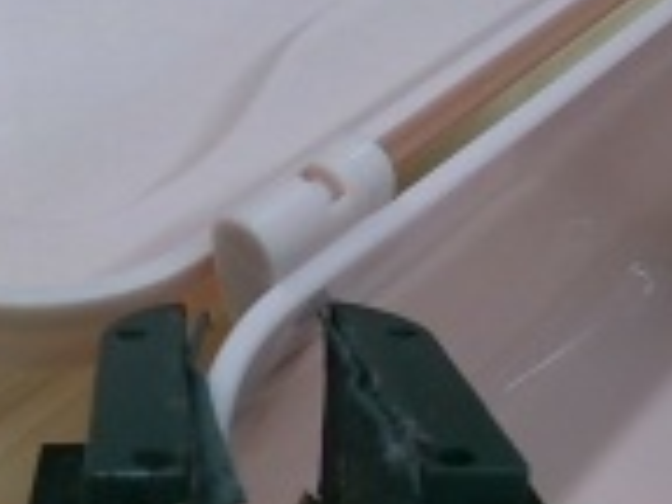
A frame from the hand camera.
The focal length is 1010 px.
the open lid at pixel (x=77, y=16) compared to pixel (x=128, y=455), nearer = pixel (x=128, y=455)
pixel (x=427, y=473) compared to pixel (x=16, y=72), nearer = pixel (x=427, y=473)
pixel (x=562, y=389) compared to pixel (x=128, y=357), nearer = pixel (x=128, y=357)
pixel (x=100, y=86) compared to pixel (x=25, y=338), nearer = pixel (x=25, y=338)
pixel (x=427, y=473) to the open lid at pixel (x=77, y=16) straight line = 13.6 centimeters
